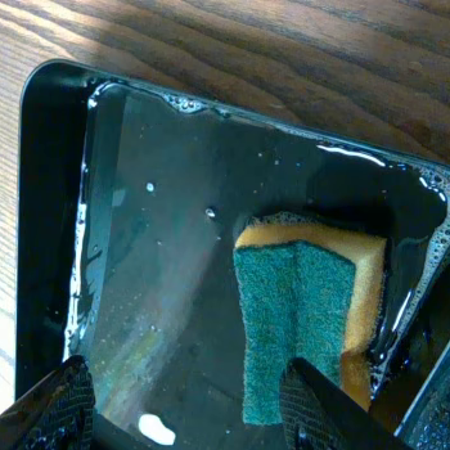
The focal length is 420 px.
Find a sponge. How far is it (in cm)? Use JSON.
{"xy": [306, 262], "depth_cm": 15.0}
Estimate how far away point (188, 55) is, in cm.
18.6
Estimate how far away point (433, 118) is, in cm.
14.8
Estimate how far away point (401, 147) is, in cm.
15.6
